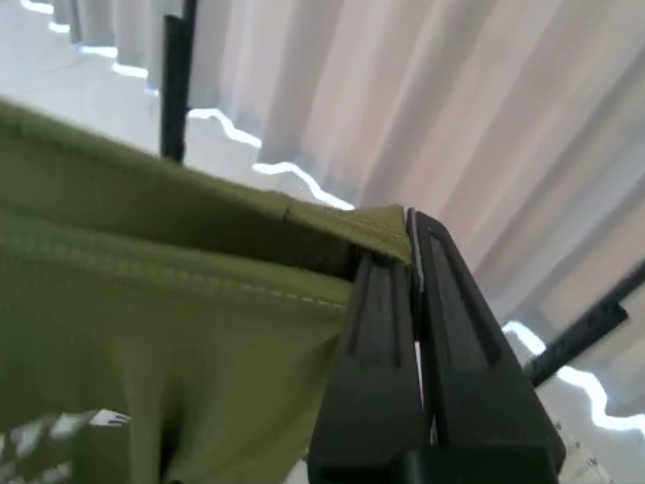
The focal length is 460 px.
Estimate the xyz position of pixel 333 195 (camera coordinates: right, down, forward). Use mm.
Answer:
(44, -166, 1636)

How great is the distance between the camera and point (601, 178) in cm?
107.2

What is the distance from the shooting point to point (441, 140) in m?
1.311

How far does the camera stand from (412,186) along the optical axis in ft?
4.766

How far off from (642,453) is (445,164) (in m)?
1.071

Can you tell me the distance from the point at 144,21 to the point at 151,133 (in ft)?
1.370

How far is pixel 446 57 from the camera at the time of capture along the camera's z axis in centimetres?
117.0

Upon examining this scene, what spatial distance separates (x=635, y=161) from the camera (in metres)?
1.004

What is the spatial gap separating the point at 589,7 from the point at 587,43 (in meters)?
0.073

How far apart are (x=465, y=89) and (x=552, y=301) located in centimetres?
69.2

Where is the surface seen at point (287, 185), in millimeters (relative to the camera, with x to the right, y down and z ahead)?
(-121, -200, 1638)

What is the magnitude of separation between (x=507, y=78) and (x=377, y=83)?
0.378m

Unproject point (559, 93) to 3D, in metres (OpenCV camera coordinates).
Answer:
(0.578, -0.362, 1.051)

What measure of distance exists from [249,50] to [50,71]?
77.1 cm

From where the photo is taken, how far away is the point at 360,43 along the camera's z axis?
4.232ft

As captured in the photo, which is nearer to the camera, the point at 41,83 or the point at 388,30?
the point at 388,30

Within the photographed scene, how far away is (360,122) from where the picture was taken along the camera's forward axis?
1421mm

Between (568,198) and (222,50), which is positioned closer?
(568,198)

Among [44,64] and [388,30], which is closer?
[388,30]

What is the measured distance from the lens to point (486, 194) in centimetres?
130.8

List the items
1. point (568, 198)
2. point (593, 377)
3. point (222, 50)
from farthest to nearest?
point (222, 50)
point (593, 377)
point (568, 198)

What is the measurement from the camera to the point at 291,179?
168.4cm

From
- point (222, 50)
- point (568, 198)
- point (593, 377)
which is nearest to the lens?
point (568, 198)
